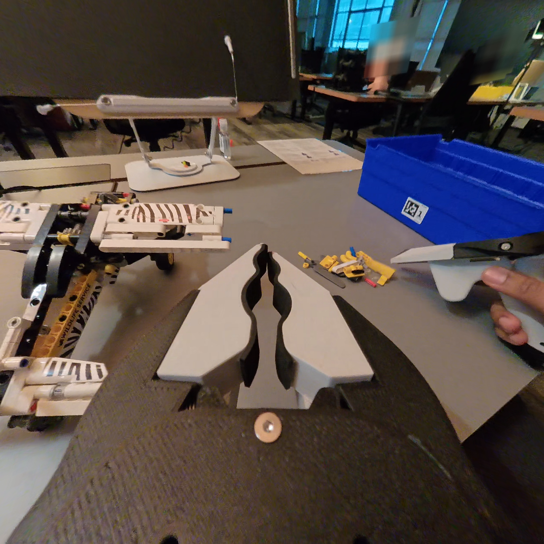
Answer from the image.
> depth of the spot at (28,58)
Measure in inches. Reply in plain English.
It's roughly 11.7 inches from the lens.
> The spot at (431,286) — depth (inches)? Reply in plain English.
It's 11.7 inches away.
> Which is nearer to us in this shot, the spot at (198,458) or the spot at (508,224)? Reply in plain English.
The spot at (198,458) is nearer.
> What's the distance to the spot at (43,19) from the camera position (inches)? Reply in plain English.
The depth is 11.5 inches.
> As seen in the photo, which lies farther from the camera: the spot at (523,397) or the spot at (384,252)? Reply in plain English.
It would be the spot at (384,252).
> What's the spatial distance between the spot at (431,286) and the spot at (384,252) (inches)? Reply in plain English.
It's about 3.1 inches.
